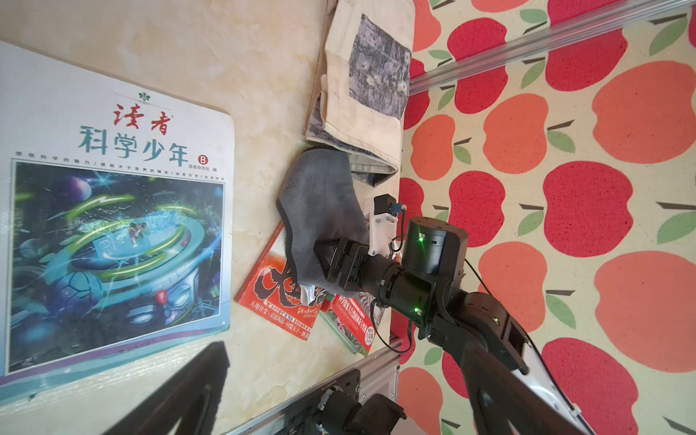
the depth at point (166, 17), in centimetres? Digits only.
26.9
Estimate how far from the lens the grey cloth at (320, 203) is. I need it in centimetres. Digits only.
41.3
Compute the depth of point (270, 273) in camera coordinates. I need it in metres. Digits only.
0.355
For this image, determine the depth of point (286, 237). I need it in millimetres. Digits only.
378
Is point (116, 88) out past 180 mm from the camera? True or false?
true
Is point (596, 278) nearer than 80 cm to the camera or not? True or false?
true
